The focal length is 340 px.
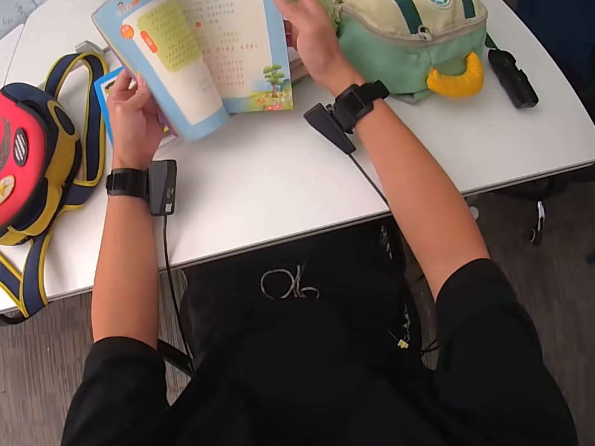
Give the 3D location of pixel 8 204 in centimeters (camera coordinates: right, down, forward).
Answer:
(-42.3, -4.1, 37.7)

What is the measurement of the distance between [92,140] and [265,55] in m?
0.33

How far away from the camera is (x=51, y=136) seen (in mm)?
402

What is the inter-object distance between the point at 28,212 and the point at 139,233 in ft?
0.65

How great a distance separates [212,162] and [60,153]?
0.25 m

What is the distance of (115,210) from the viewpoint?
37.4 centimetres

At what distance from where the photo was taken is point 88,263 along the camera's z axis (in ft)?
1.39

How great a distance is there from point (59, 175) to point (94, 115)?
16.0cm

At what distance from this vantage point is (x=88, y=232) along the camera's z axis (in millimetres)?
436

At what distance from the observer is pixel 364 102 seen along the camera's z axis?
1.166 ft

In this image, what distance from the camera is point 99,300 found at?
1.137 ft

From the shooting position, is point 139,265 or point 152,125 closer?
point 139,265

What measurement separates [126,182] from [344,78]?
28.3 cm

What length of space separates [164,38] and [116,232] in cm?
23.8

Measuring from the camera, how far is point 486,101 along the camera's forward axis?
0.41 metres

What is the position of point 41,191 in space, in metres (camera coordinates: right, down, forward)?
(-0.364, -0.057, 0.393)

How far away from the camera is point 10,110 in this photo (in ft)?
1.34

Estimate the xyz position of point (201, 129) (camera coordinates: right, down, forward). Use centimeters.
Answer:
(-11.5, -11.9, 40.5)

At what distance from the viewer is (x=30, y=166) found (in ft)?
1.27

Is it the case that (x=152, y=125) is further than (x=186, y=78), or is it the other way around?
(x=152, y=125)
